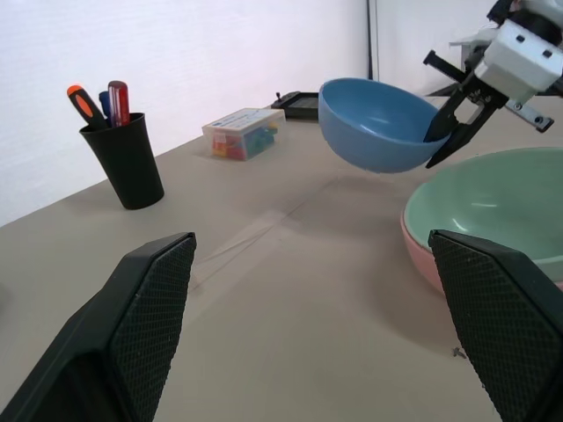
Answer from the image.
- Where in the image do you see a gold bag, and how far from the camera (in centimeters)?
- I can't spot any gold bag.
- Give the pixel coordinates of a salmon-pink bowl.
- (x=421, y=260)
